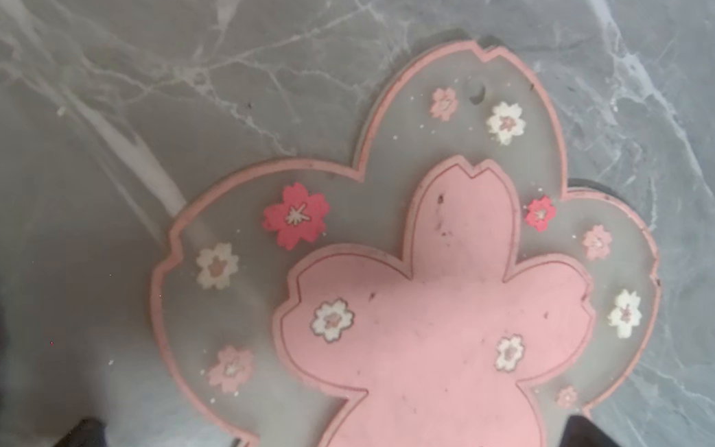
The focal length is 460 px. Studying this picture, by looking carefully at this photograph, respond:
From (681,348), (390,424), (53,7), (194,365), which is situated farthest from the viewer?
(681,348)

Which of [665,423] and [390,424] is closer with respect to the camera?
[390,424]

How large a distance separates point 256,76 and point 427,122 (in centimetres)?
4.6

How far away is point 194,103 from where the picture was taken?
101 millimetres

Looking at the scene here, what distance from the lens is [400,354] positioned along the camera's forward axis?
5.15 inches

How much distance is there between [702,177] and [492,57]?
3.74 inches

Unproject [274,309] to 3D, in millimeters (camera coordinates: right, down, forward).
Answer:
(-21, 19, 116)

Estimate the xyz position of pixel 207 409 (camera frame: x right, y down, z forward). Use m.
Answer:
(-0.037, 0.041, 0.113)

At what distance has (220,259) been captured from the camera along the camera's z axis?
0.11m

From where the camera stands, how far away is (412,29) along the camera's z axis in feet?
0.39

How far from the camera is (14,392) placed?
3.84 inches

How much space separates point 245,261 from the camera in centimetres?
11.1

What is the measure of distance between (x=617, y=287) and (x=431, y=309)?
0.07 meters

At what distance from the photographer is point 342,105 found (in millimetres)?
114

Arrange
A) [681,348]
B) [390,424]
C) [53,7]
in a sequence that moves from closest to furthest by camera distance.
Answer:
[53,7], [390,424], [681,348]

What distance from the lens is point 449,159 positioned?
4.96 inches

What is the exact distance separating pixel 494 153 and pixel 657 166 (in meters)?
0.07

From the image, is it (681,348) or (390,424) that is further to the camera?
(681,348)

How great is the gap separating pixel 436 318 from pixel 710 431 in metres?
0.13

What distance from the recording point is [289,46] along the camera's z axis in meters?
0.11

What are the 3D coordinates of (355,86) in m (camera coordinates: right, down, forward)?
(-0.001, -0.033, 0.114)

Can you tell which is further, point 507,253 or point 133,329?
point 507,253

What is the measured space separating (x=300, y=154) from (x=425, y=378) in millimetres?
69
